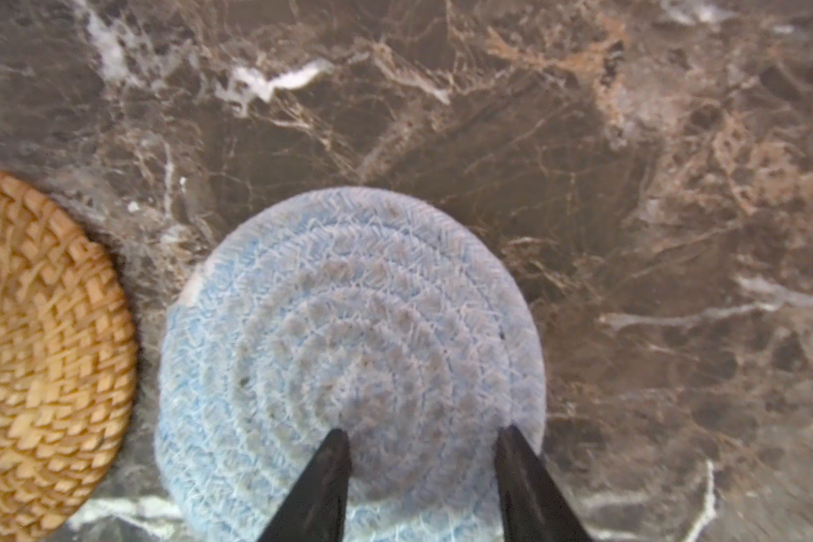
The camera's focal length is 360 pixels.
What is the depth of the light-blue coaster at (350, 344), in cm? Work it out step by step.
Actual size: about 10.4 cm
Edge pixels: (158, 372), (545, 378)
Size in pixels = sqrt((545 - 158)^2 + (378 - 372)^2) = 387 px
Depth = focal length * actual size / size in pixels = 360 * 10.4 / 387 = 9.7 cm
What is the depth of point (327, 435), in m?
0.089
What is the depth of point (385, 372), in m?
0.095
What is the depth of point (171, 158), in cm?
10.3
